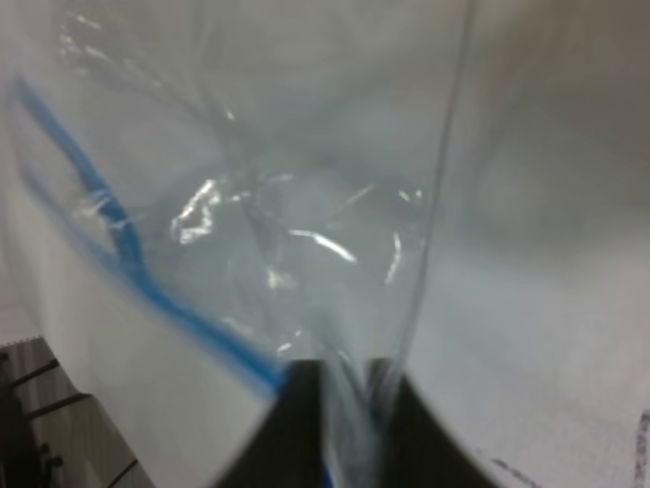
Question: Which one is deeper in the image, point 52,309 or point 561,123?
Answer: point 52,309

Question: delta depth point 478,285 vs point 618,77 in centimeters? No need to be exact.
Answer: roughly 4 centimeters

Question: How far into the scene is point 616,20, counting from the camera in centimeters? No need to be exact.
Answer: roughly 13 centimeters

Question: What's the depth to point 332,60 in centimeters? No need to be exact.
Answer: roughly 20 centimeters

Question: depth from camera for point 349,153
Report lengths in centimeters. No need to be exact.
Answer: roughly 21 centimeters

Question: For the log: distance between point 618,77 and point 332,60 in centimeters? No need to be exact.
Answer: roughly 10 centimeters

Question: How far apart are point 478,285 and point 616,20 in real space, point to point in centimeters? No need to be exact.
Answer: roughly 7 centimeters

